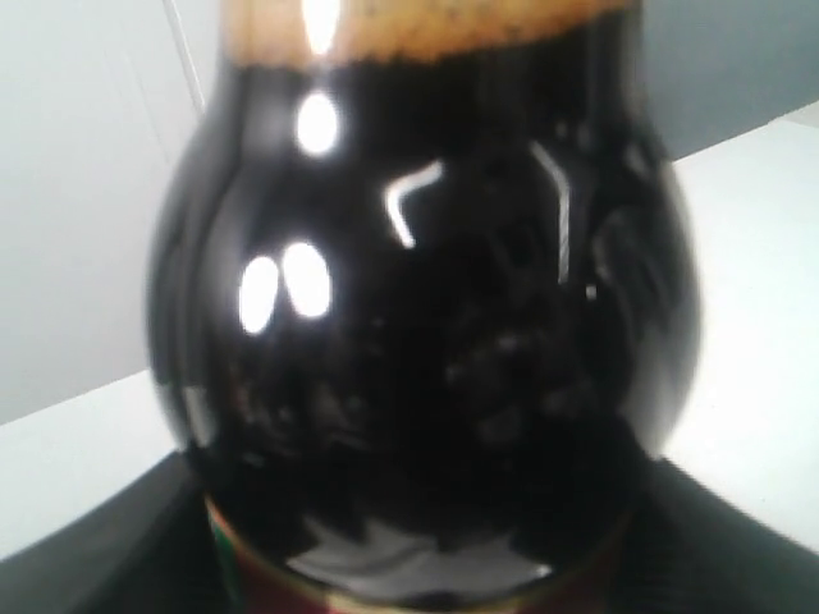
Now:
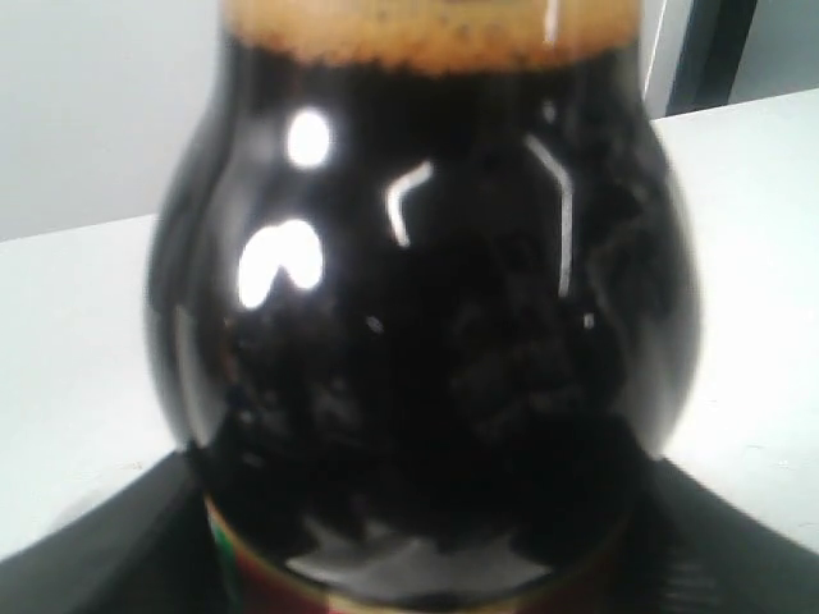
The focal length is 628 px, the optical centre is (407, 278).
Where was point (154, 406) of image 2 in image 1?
hidden
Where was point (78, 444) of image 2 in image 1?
out of view
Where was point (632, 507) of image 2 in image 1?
on the gripper
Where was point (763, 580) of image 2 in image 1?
on the gripper
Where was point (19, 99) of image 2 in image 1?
out of view
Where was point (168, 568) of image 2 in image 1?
on the gripper
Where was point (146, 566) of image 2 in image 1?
on the gripper
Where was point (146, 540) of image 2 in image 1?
on the gripper
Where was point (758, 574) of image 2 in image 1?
on the gripper
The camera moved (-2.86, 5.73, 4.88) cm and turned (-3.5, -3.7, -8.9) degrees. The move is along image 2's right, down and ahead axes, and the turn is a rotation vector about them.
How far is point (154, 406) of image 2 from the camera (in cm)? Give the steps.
Match in image 1: hidden, so can't triangulate
Depth by eye ~ 28.1 cm
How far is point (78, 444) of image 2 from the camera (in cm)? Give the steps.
Match in image 1: out of view, so can't triangulate
Depth by eye ~ 26.3 cm
